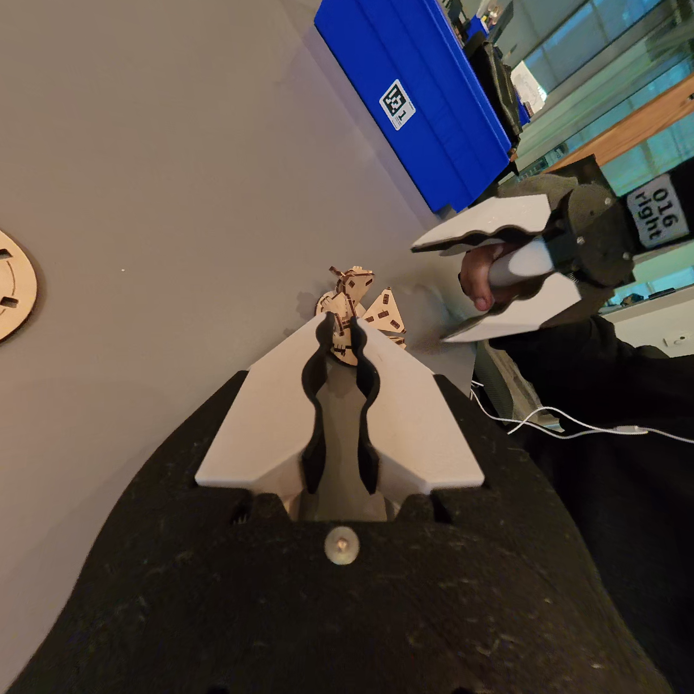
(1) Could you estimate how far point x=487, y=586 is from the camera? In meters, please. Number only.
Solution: 0.05
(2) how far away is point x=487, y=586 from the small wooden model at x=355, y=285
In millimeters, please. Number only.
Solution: 148
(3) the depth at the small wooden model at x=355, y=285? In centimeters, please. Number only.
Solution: 17
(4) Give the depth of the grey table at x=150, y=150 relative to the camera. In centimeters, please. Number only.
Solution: 14
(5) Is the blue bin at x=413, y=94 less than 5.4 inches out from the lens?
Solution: Nope
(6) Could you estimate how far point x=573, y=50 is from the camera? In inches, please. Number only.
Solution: 171
